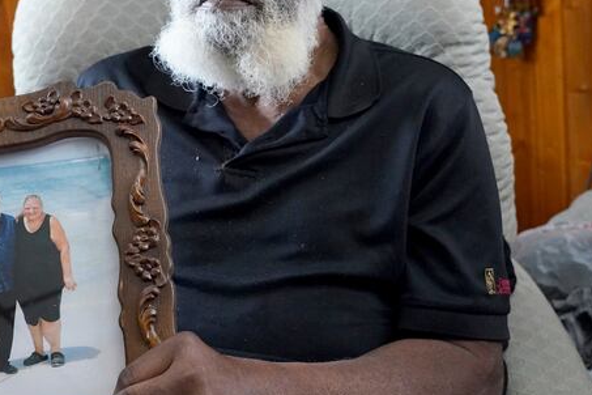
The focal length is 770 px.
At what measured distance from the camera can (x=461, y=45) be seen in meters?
1.31

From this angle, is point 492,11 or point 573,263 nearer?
point 573,263

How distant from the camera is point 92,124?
2.56ft

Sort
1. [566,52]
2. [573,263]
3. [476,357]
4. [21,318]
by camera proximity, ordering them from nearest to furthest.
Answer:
1. [21,318]
2. [476,357]
3. [573,263]
4. [566,52]

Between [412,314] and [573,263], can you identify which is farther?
[573,263]

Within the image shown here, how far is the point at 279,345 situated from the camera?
38.1 inches

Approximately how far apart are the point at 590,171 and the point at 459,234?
53.2 inches

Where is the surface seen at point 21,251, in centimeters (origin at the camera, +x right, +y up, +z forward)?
(-26, -5, 72)

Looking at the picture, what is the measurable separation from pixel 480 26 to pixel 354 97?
1.29 feet

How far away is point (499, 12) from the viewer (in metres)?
2.31

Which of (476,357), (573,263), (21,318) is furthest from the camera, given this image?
(573,263)

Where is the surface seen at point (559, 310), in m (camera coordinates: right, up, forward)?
(0.53, -0.23, 1.63)

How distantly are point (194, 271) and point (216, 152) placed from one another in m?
0.17

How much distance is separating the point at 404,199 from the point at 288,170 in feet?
0.50

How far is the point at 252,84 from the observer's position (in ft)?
3.63

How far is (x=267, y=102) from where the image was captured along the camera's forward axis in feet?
3.72

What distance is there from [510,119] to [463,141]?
57.5 inches

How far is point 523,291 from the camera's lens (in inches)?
47.0

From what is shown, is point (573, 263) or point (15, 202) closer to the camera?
point (15, 202)

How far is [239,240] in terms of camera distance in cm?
100

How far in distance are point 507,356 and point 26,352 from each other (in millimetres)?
638

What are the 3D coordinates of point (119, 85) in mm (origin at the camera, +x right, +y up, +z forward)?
(-273, 173, 1173)

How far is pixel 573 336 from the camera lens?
5.24ft
